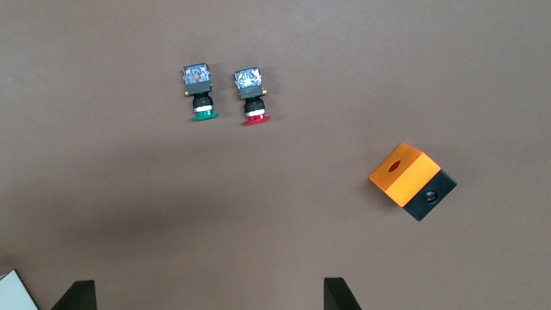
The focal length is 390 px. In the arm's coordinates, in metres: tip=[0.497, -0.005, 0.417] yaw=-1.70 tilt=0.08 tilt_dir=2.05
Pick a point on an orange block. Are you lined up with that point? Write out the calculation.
Orange block: pixel (408, 168)
Going straight down, the gripper lands at: (245, 137)
Gap right in the image ≈ 0.215 m
Gap up in the image ≈ -0.032 m
Image right, in the arm's axes = (cos(yaw), sin(yaw)) = (cos(-1.70), sin(-1.70)) = (-0.129, -0.992)
Image up, in the arm's axes = (-sin(yaw), cos(yaw)) = (0.992, -0.129)
Move = gap right × image right + gap up × image up = 0.215 × (-0.129, -0.992) + (-0.032) × (0.992, -0.129) = (-0.059, -0.209) m
New position = tip + move = (0.497, -0.005) + (-0.059, -0.209) = (0.438, -0.214) m
Length of the move = √((-0.059)² + (-0.209)²) = 0.217 m
Lined up (within 0.02 m)? 0.217 ≥ 0.02, so no
